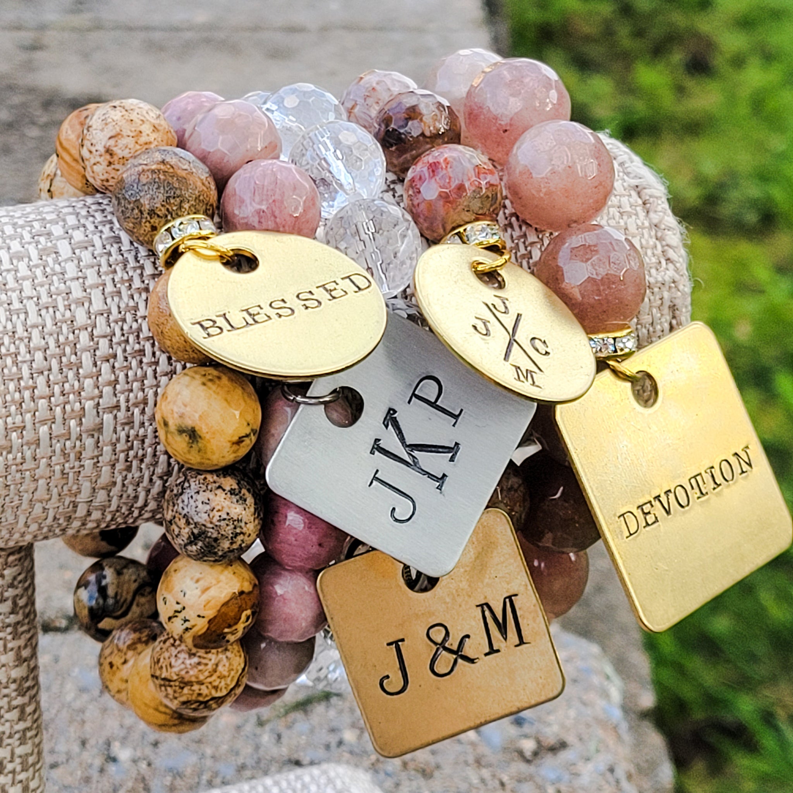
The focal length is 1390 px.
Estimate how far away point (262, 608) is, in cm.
16.7
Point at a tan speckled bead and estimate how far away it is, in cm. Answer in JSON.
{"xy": [208, 417], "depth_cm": 15.3}
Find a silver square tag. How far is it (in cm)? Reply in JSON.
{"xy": [404, 451], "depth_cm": 15.7}
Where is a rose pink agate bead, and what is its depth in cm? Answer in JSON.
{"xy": [559, 175], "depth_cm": 16.5}
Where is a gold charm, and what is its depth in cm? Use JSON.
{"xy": [441, 640], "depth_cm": 16.5}
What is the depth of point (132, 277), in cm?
16.2
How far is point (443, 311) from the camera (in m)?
0.151
